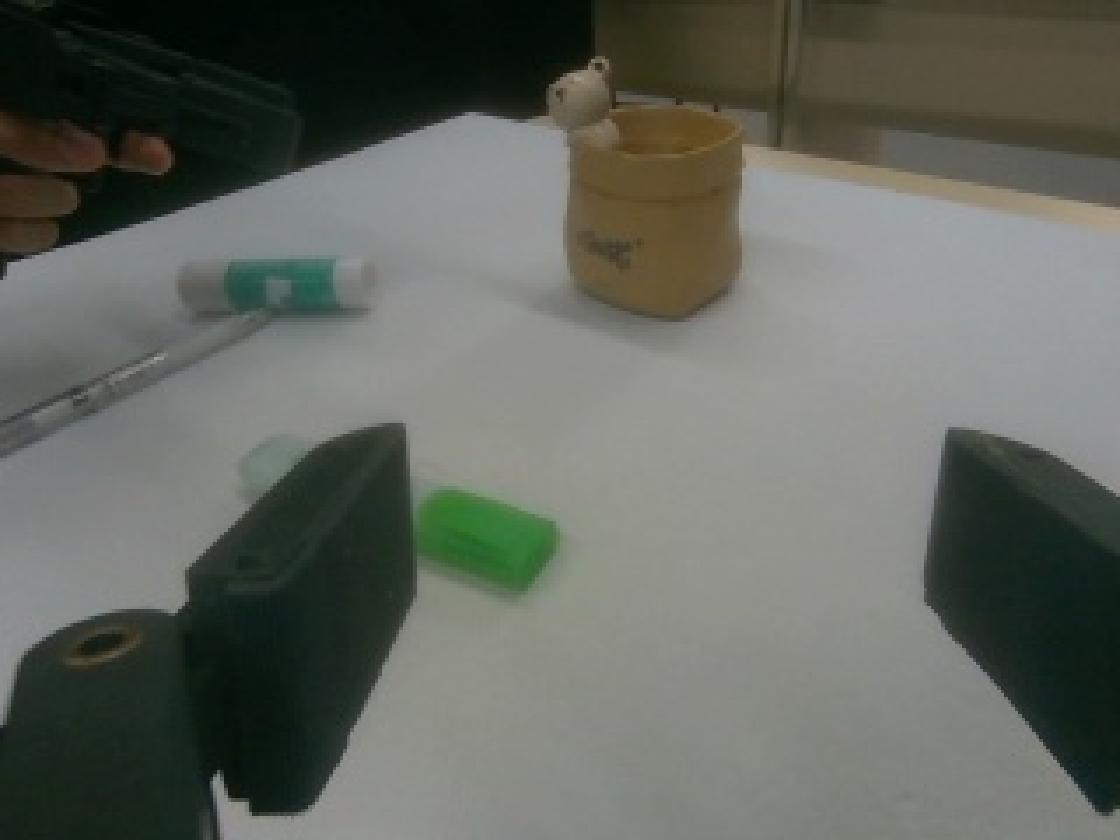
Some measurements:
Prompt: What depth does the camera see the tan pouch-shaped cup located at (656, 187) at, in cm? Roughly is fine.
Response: 32 cm

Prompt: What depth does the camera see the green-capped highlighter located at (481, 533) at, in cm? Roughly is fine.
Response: 23 cm

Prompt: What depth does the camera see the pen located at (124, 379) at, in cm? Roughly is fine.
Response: 33 cm

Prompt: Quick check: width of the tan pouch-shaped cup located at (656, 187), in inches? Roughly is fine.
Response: 3 in

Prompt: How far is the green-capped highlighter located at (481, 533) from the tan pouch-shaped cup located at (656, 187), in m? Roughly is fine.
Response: 0.17 m

